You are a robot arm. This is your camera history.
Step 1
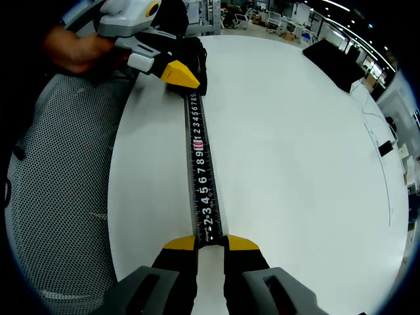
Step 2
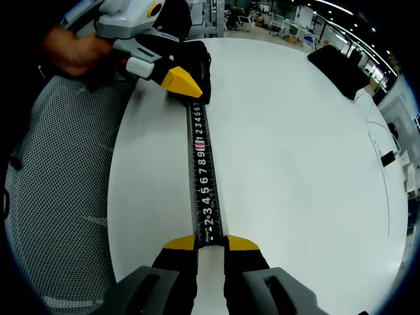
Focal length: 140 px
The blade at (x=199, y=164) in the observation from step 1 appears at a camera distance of thirteen centimetres.
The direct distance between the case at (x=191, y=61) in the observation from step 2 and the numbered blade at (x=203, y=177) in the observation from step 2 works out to fifteen centimetres.
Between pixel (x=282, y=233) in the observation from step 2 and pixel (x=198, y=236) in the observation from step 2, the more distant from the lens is pixel (x=282, y=233) in the observation from step 2.
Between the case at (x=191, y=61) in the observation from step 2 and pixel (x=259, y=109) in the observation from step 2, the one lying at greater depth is pixel (x=259, y=109) in the observation from step 2.
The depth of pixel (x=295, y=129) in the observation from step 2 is seventeen centimetres.
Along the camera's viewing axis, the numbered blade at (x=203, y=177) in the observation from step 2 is thirteen centimetres out.
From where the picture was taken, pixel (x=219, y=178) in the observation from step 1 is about fifteen centimetres away.
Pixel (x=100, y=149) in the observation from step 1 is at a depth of seventeen centimetres.
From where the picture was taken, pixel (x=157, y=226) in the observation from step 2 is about thirteen centimetres away.
